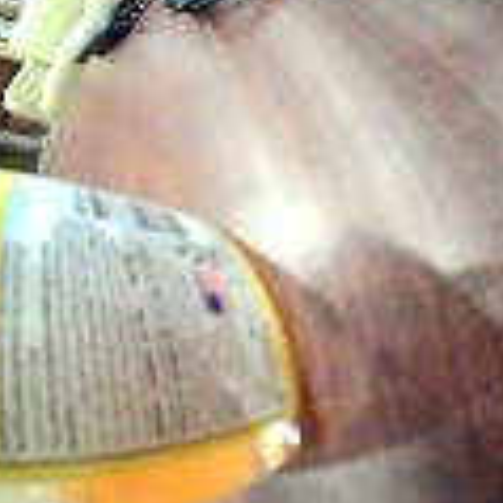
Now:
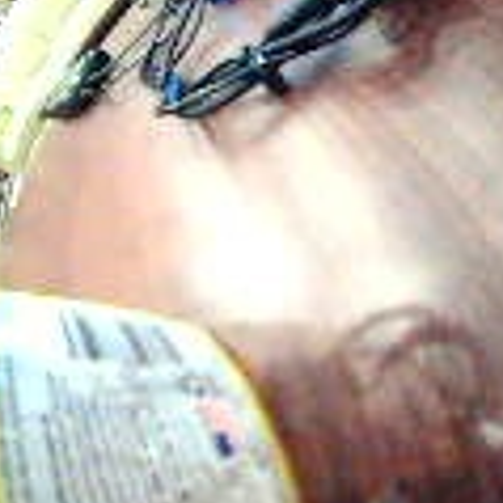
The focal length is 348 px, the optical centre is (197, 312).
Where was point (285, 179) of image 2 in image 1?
[269, 41]
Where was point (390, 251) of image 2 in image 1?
[343, 65]
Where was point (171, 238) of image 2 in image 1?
[187, 104]
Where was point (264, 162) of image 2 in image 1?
[255, 35]
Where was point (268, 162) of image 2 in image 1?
[258, 34]
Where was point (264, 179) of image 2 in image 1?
[255, 45]
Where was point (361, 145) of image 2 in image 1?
[322, 8]
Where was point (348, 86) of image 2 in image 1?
out of view
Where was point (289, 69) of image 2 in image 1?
out of view
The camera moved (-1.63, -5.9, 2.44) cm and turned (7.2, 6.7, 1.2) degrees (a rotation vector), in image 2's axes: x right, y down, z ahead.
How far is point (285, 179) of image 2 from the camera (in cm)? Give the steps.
In image 1: (269, 41)
Lens distortion: too large to triangulate
Depth by eye ≈ 11.5 cm
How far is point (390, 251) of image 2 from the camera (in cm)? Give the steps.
In image 1: (343, 65)
Lens distortion: too large to triangulate
Depth by eye ≈ 8.7 cm
